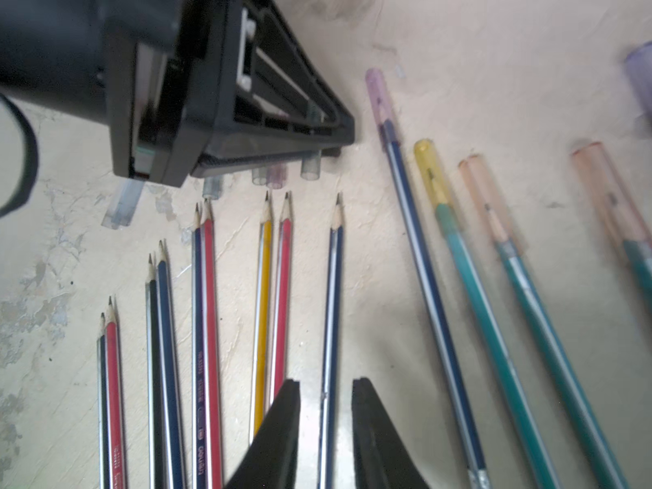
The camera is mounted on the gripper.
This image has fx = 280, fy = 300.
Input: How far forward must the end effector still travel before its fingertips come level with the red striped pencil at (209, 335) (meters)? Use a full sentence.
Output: Moving straight along its axis, the tool tip reaches the level of the red striped pencil at (209, 335) after 0.058 meters.
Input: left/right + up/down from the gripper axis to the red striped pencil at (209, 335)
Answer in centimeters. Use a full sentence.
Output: The alignment correction needed for the red striped pencil at (209, 335) in the gripper's frame is 6.9 centimeters to the left and 2.9 centimeters down.
